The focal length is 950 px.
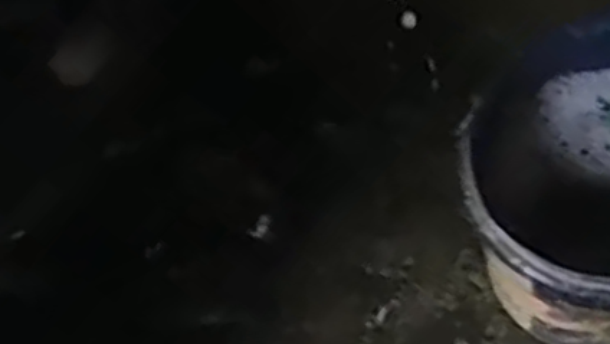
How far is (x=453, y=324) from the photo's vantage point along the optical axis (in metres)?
0.88

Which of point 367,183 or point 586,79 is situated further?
point 367,183

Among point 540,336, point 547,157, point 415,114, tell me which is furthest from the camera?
point 415,114

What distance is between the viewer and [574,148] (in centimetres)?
75.7

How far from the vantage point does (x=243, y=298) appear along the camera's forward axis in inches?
36.30

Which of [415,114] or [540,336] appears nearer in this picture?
[540,336]

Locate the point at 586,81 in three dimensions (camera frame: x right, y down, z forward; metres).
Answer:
(0.232, -0.075, 0.773)

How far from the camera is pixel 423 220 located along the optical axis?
0.93 m

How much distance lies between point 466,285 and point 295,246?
0.556 ft

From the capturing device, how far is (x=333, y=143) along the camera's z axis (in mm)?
960

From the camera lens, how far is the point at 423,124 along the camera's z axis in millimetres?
951

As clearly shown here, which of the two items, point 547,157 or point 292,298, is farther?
point 292,298

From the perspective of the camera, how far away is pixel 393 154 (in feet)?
3.14

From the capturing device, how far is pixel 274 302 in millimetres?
917

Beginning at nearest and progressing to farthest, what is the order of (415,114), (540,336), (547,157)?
(547,157)
(540,336)
(415,114)

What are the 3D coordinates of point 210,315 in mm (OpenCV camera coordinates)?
(-90, 138, 920)

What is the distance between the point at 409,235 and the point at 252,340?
18.1 centimetres

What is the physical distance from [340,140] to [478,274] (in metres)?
0.19

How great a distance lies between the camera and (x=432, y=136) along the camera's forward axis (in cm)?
95.2

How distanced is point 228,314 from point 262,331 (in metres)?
0.04

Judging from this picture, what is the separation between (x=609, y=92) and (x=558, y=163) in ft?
0.23

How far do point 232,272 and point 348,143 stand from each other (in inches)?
6.84

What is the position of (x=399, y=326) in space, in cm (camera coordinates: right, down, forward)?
(8.8, 14.4, 88.6)
